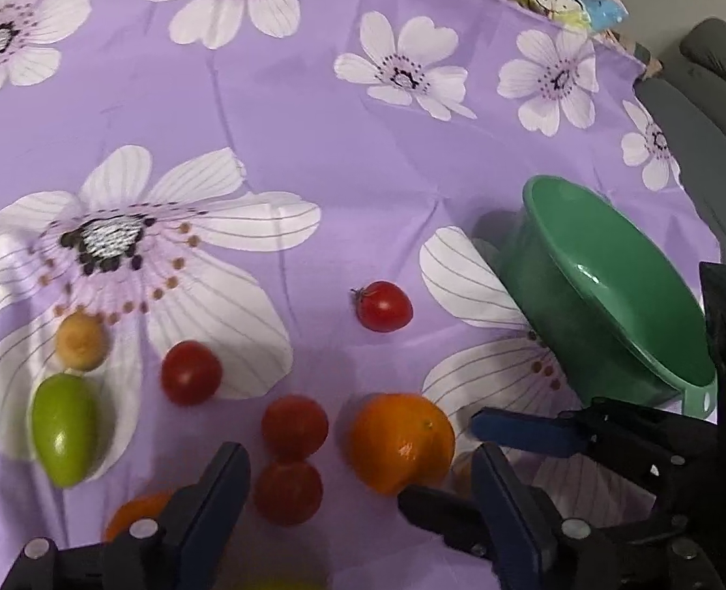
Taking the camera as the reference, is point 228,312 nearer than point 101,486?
No

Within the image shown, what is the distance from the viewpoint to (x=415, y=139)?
0.41 meters

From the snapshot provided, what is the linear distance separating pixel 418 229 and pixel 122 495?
22.9 centimetres

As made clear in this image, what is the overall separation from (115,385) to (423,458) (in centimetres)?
14.3

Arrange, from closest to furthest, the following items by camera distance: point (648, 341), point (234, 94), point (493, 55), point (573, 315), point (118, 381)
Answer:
point (118, 381)
point (573, 315)
point (648, 341)
point (234, 94)
point (493, 55)

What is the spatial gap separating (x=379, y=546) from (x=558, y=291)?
6.43 inches

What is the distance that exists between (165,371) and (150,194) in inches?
5.57

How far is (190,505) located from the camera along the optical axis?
76 millimetres

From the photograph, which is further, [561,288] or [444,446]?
[561,288]

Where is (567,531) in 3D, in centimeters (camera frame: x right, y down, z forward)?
(4.7, 5.2, 7.0)

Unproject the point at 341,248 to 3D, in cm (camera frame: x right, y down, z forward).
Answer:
(-1.3, -2.8, 23.9)

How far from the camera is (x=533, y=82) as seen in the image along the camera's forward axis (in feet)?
2.02

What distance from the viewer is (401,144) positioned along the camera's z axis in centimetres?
37.7

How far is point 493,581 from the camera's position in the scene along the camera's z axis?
0.473ft

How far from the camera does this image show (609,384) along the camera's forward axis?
7.76 inches

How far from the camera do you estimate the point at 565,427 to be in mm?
156

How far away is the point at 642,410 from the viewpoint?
15.8 centimetres

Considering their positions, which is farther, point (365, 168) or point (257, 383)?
point (365, 168)

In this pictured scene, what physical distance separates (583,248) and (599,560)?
0.34 m

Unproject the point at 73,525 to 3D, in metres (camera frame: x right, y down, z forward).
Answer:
(-0.117, 0.086, 0.107)

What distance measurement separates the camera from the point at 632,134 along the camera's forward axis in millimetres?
644

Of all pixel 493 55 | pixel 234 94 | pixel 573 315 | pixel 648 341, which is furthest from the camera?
pixel 493 55

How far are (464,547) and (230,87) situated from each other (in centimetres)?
44.5
